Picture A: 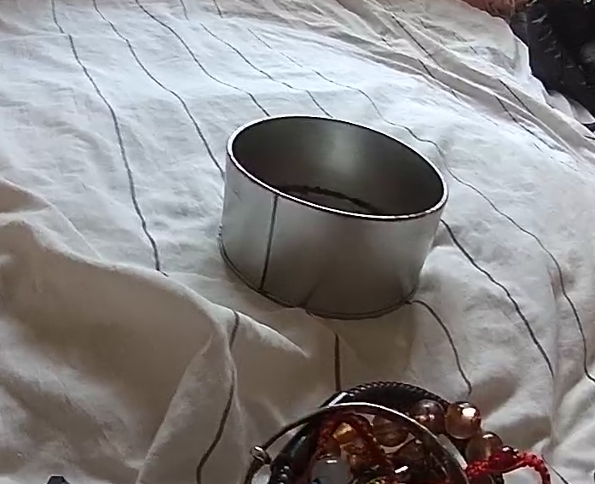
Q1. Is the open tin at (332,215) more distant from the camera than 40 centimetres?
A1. No.

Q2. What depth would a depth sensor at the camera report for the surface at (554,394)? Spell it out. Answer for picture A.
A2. Twenty-one centimetres.

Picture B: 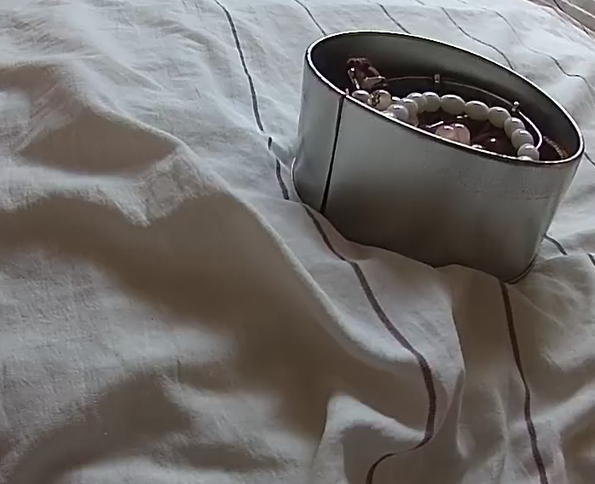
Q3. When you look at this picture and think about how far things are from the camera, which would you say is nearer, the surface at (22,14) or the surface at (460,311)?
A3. The surface at (460,311).

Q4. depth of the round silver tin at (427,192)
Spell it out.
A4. Fourteen centimetres.

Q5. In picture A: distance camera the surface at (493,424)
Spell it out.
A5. Eighteen centimetres.

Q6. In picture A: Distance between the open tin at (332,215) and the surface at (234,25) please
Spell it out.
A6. Forty-nine centimetres.

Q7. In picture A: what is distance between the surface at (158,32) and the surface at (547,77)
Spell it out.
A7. Sixty-four centimetres.

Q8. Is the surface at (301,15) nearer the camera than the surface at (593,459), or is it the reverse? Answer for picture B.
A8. The surface at (593,459).

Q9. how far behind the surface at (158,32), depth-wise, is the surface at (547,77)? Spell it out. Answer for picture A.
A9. Twenty-nine centimetres.

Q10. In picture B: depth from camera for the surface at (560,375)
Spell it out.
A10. Thirteen centimetres.

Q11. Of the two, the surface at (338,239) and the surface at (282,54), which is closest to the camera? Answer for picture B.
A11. The surface at (338,239).

